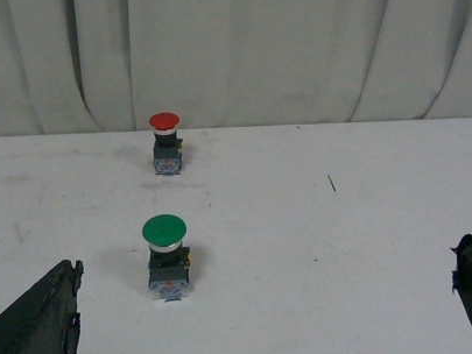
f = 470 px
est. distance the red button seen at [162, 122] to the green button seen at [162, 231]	21.2 centimeters
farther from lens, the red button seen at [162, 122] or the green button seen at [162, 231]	the red button
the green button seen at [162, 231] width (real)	3.7 centimeters
